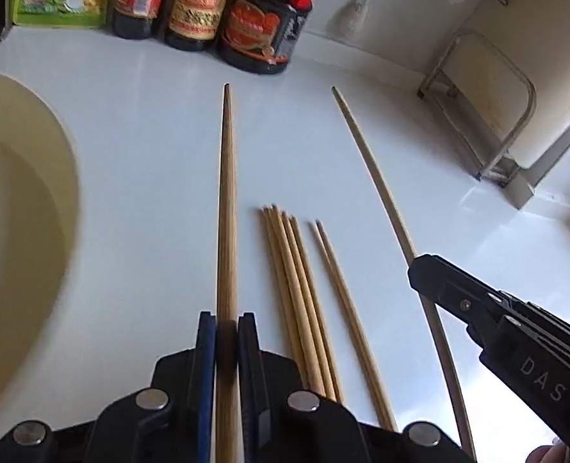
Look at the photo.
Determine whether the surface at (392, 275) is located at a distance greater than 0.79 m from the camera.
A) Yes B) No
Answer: B
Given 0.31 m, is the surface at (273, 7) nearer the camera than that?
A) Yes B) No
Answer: B
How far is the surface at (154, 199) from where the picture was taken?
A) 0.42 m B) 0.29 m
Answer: B
